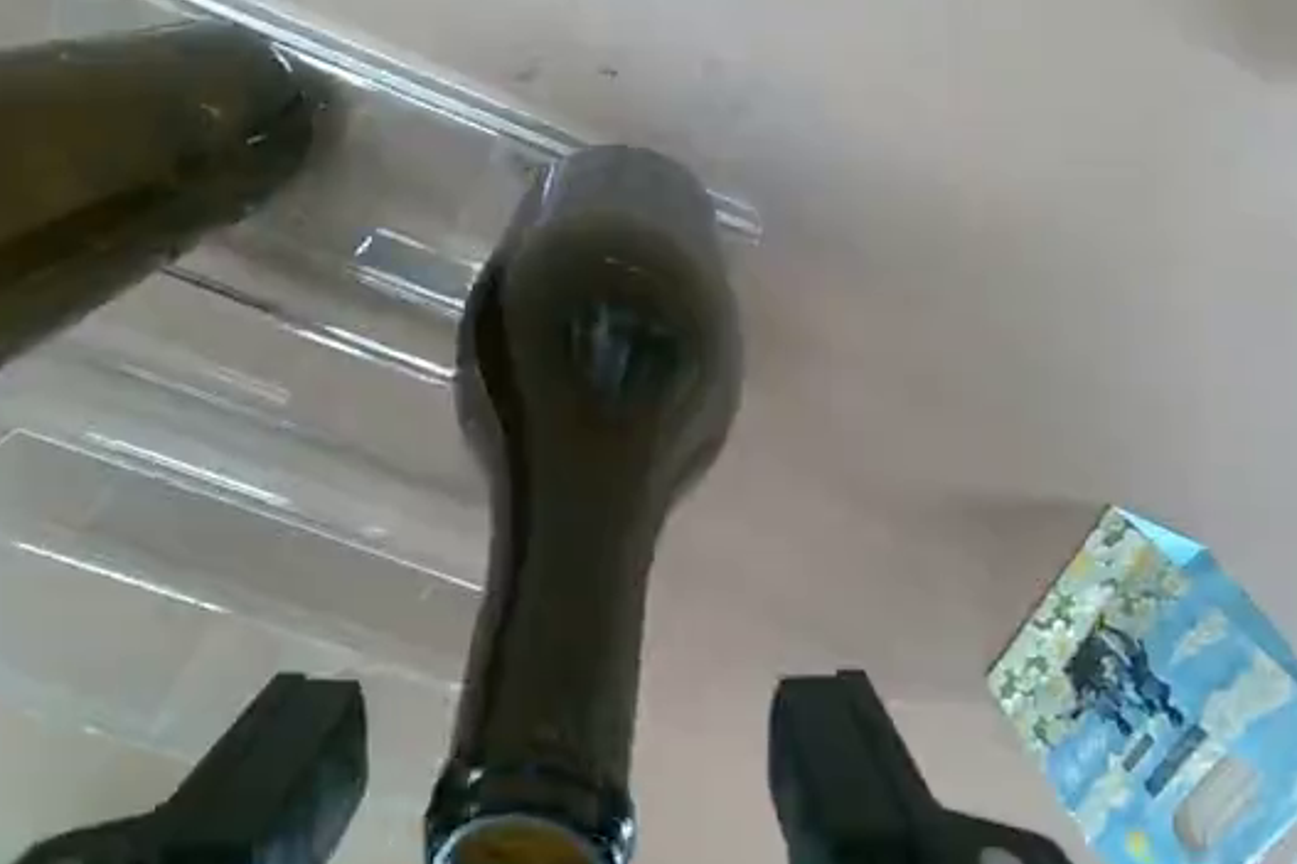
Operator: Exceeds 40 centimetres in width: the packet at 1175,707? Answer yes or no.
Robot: no
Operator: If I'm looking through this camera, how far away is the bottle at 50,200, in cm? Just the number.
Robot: 22.3
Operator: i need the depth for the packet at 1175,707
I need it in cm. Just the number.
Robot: 40.2
